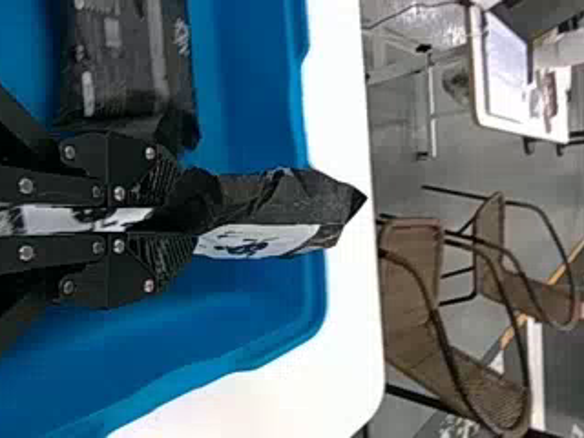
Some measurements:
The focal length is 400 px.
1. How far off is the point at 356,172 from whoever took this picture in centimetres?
about 45.0 centimeters
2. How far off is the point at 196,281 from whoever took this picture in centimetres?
about 30.6 centimeters
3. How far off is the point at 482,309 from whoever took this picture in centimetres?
about 309.3 centimeters
